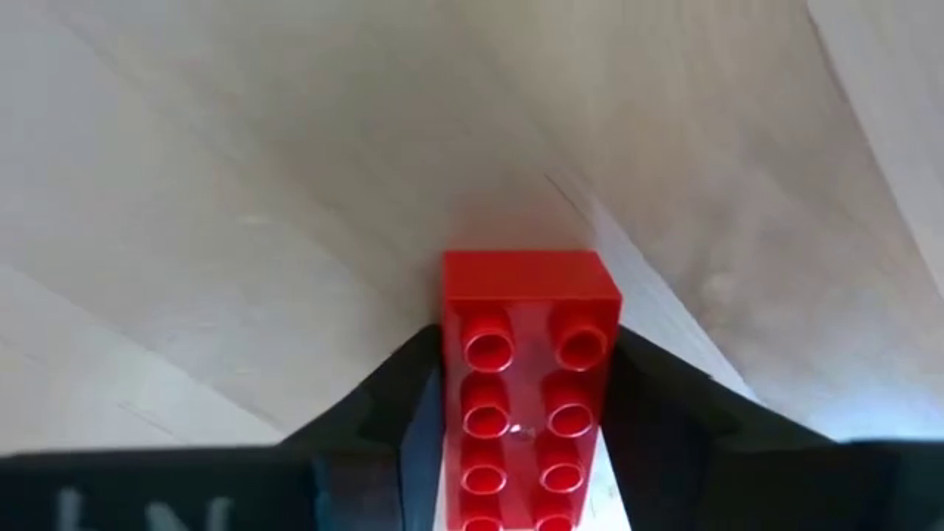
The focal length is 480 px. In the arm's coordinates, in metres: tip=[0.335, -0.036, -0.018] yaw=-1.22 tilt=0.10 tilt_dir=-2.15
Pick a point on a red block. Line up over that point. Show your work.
Red block: at (533, 301)
Going straight down, the gripper lands at: (517, 344)
Error right in the picture ≈ -0.002 m
Error up in the picture ≈ 0.022 m
Picture right, in the arm's axes = (cos(yaw), sin(yaw)) = (cos(-1.22), sin(-1.22)) = (0.344, -0.939)
Picture up, in the arm's axes = (-sin(yaw), cos(yaw)) = (0.939, 0.344)
Move = error right · picture right + error up · picture up = -0.002 · (0.344, -0.939) + 0.022 · (0.939, 0.344) = (0.020, 0.009) m
Target = tip + move = (0.335, -0.036) + (0.020, 0.009) = (0.355, -0.027) m
Distance to move = √(0.020² + 0.009²) = 0.022 m
Already lined up (within 0.02 m)? 0.022 ≥ 0.02, so no
